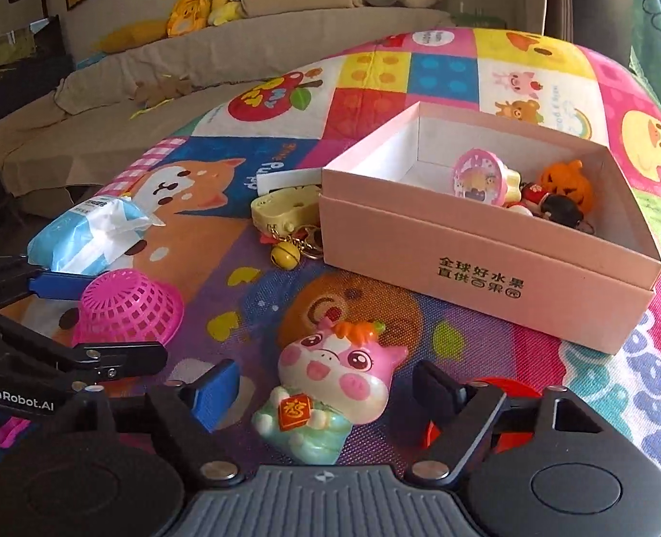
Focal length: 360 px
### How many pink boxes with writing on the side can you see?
Just one.

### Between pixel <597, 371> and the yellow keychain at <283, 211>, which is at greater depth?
Looks like the yellow keychain at <283, 211>.

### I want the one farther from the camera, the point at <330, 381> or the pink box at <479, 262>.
It would be the pink box.

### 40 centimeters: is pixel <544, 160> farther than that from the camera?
no

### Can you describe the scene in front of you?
I see a colourful cartoon-print cloth with an open pink box holding a few small toys, including an orange jack-o'-lantern. Around the box are a pink and green animal figurine, a yellow item with a bell, a bright pink mesh object and a blue and white packet. Black gripper parts are in the foreground, and a covered sofa is in the background.

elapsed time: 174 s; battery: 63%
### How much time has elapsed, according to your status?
174 seconds

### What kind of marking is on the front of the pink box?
It has two lines of dark Chinese characters printed on it.

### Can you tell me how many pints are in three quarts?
There are six pints in three quarts.

